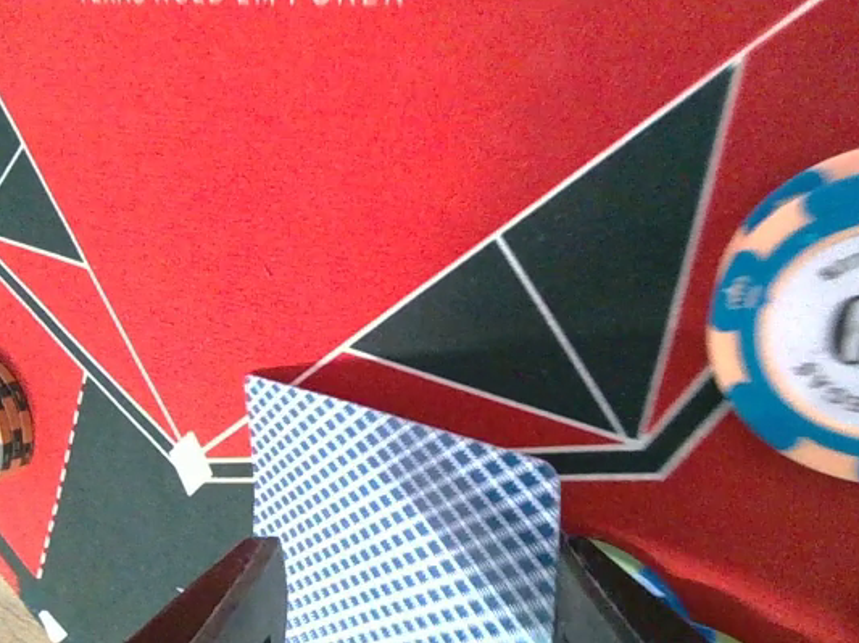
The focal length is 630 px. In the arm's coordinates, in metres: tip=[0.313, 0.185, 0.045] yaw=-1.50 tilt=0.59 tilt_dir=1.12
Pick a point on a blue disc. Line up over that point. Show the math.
Blue disc: at (816, 306)
Going straight down, the gripper lands at: (470, 522)
Gap right in the picture ≈ 0.049 m
Gap up in the picture ≈ 0.042 m
Picture right, in the arm's axes = (cos(yaw), sin(yaw)) = (cos(-1.50), sin(-1.50)) = (0.071, -0.997)
Picture up, in the arm's axes = (-sin(yaw), cos(yaw)) = (0.997, 0.071)
Move = gap right × picture right + gap up × picture up = 0.049 × (0.071, -0.997) + 0.042 × (0.997, 0.071) = (0.045, -0.046) m
New position = tip + move = (0.313, 0.185) + (0.045, -0.046) = (0.358, 0.139) m
Distance to move = √(0.045² + (-0.046)²) = 0.064 m
Lined up already (within 0.02 m)? 0.064 ≥ 0.02, so no
